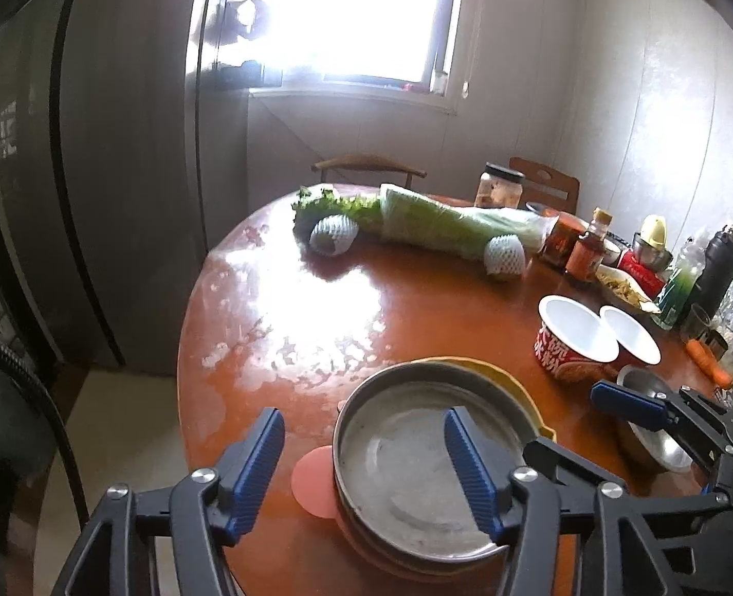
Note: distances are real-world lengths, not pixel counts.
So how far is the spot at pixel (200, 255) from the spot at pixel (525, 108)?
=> 156 centimetres
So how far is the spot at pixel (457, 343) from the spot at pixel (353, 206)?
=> 25 centimetres
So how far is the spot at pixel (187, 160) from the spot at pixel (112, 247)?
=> 38 centimetres
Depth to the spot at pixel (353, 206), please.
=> 46 centimetres
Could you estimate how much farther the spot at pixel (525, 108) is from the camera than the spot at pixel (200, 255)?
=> 38 centimetres
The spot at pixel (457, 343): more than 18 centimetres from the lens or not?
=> yes
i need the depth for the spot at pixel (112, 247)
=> 73 centimetres
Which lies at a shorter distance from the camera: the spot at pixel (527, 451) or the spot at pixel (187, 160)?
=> the spot at pixel (527, 451)
